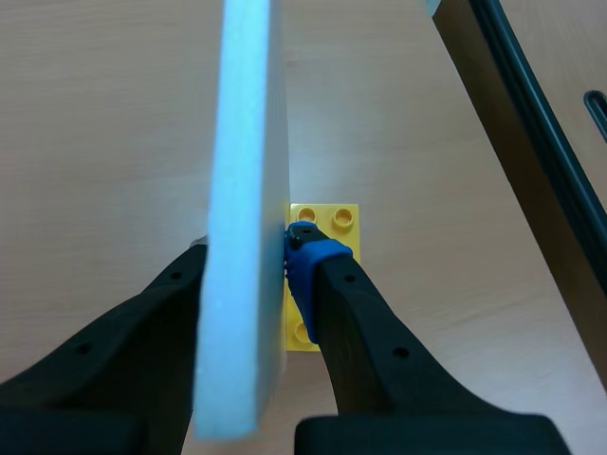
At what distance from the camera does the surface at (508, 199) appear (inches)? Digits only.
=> 9
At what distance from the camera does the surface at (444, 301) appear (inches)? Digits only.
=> 8
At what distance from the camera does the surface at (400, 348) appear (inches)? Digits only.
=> 3
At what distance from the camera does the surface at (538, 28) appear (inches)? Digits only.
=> 11
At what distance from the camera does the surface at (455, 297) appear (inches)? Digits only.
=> 8
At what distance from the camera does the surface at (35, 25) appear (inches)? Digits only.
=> 9
